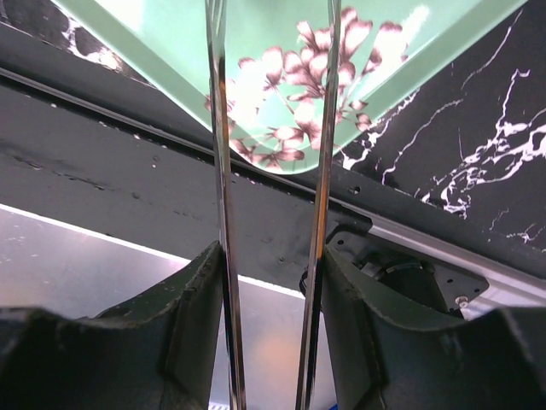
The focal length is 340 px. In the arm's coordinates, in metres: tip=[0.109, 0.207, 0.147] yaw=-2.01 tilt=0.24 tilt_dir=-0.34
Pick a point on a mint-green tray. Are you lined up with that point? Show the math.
Mint-green tray: pixel (397, 42)
Where the gripper would land: (278, 130)
Gap right in the image ~ 0.080 m
Gap up in the image ~ 0.063 m
Image right, in the arm's axes = (cos(yaw), sin(yaw)) = (cos(-2.01), sin(-2.01)) = (-0.425, -0.905)
Image up, in the arm's axes = (-sin(yaw), cos(yaw)) = (0.905, -0.425)
Move = gap right * image right + gap up * image up = 0.080 * (-0.425, -0.905) + 0.063 * (0.905, -0.425) = (0.023, -0.099) m
Goal = tip + move = (0.109, 0.207) + (0.023, -0.099) = (0.132, 0.108) m
Length of the move = sqrt(0.023**2 + (-0.099)**2) = 0.102 m
Lined up (within 0.02 m)? 0.102 >= 0.02, so no
